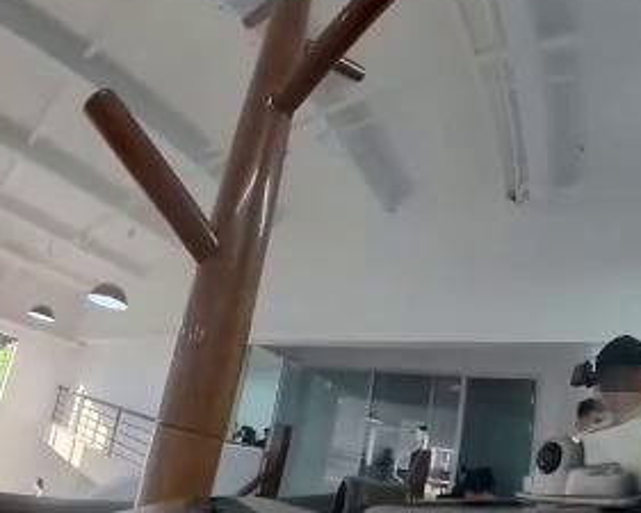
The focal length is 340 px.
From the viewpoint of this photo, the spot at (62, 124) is 9.9 feet away.
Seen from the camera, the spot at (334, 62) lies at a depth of 0.6 feet.
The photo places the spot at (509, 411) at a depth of 12.9 feet.
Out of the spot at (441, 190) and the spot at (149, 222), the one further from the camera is the spot at (149, 222).
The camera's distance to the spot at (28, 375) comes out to 14.1 feet.
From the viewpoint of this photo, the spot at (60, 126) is 9.9 feet away.
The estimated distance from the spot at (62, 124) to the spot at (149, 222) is 5.6 feet.
